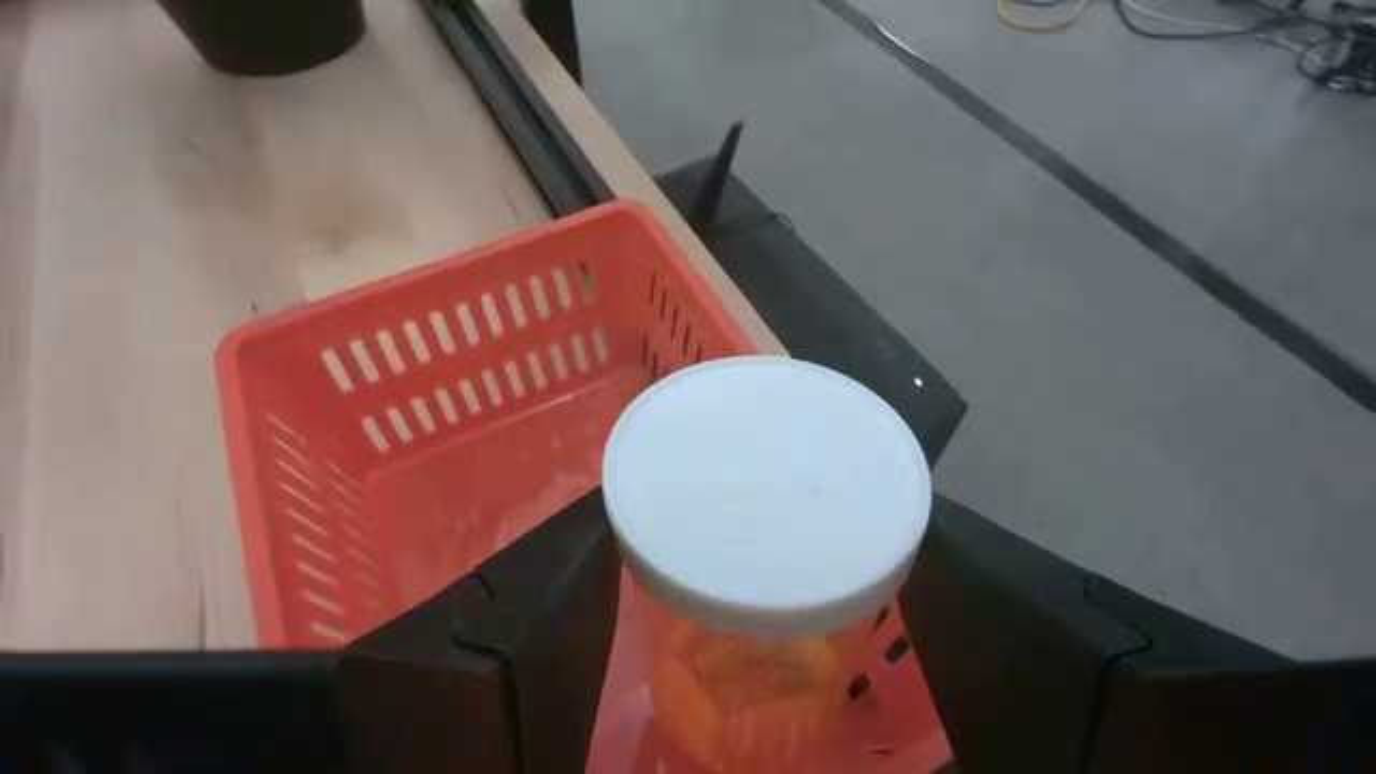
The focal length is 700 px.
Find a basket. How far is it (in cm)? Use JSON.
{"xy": [426, 394], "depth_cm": 19.6}
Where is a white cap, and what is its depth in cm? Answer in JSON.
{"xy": [766, 480], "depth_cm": 9.0}
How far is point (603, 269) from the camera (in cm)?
19.8
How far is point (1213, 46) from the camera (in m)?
1.994
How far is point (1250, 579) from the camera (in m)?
1.053
